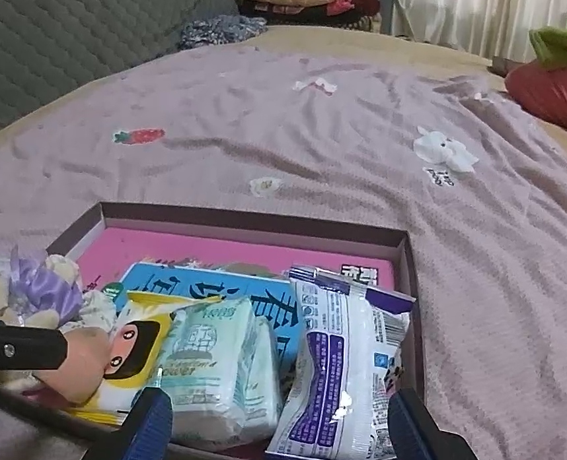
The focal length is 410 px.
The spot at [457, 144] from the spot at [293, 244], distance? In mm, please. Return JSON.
{"answer_mm": 335}
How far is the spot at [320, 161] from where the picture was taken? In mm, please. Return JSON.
{"answer_mm": 487}
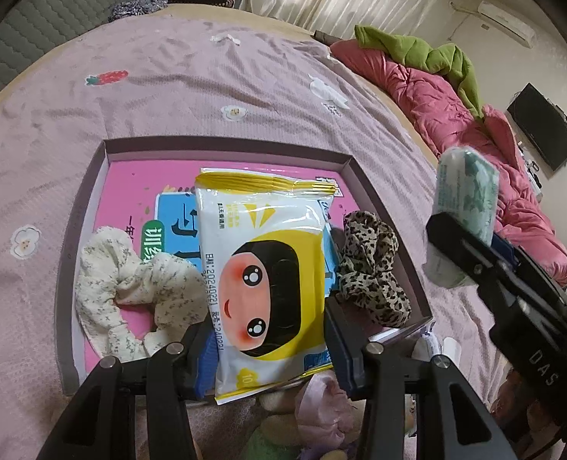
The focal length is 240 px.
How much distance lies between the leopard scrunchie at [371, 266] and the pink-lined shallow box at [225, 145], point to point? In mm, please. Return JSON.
{"answer_mm": 188}
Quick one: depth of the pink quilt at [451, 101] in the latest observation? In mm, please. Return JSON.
{"answer_mm": 626}
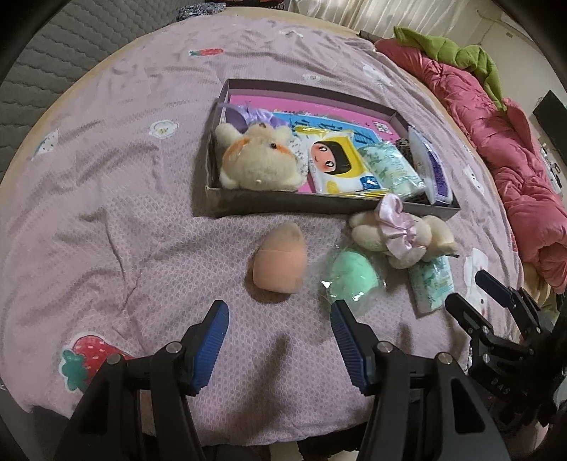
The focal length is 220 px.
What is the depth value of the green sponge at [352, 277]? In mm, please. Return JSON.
{"answer_mm": 154}
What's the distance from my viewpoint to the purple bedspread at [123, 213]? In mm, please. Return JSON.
{"answer_mm": 146}
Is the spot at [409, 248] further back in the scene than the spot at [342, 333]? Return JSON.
{"answer": true}
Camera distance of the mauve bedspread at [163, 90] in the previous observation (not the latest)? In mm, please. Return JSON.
{"answer_mm": 267}
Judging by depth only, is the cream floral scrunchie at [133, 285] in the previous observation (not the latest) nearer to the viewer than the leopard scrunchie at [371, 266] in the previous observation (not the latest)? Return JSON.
{"answer": true}
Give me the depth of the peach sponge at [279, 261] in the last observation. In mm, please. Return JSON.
{"answer_mm": 147}
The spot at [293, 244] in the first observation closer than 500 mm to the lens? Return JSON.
{"answer": true}
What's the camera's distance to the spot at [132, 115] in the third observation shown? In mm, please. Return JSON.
{"answer_mm": 199}
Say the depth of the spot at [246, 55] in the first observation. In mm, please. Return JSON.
{"answer_mm": 947}
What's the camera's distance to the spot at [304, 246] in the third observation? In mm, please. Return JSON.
{"answer_mm": 158}
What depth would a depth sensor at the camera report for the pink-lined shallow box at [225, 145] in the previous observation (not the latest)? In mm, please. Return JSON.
{"answer_mm": 233}
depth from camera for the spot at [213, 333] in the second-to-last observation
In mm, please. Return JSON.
{"answer_mm": 86}
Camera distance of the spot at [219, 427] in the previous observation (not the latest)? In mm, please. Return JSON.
{"answer_mm": 110}
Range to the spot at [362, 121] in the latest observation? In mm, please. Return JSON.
{"answer_mm": 296}
